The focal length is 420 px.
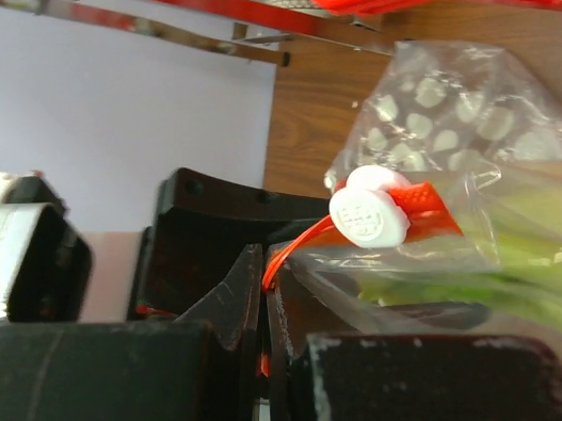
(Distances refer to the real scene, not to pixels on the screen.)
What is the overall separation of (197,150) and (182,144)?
0.028 metres

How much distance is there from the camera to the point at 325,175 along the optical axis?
0.585 meters

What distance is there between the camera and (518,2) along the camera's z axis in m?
0.208

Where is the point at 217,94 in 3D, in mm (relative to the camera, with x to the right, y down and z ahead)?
(-107, -193, 692)

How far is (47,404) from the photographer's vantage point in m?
0.030

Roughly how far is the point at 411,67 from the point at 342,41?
7.2 cm

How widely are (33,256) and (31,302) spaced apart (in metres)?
0.015

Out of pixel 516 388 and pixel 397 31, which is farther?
pixel 397 31

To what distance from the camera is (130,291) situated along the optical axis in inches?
6.75

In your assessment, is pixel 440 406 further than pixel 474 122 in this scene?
No

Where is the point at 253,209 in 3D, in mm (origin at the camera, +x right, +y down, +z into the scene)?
(-12, 0, 184)

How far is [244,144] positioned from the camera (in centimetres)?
74.3

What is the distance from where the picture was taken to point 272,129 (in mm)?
715

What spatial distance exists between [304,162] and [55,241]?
0.506 m

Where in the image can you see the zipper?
(296,241)

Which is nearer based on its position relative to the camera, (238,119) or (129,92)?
(129,92)

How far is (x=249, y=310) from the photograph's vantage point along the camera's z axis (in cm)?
8.8

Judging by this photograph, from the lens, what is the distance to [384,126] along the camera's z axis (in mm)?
453
